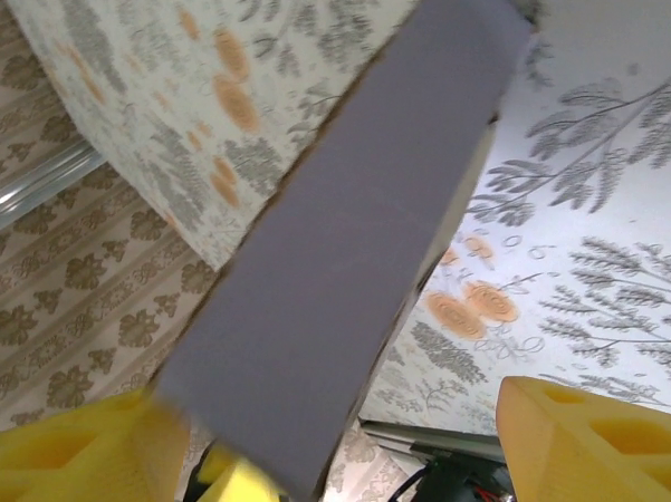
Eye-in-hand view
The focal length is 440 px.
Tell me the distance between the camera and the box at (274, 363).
7.5 centimeters
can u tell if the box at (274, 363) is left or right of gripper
Left
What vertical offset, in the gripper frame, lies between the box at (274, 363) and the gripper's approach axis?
Up by 2.0 centimeters
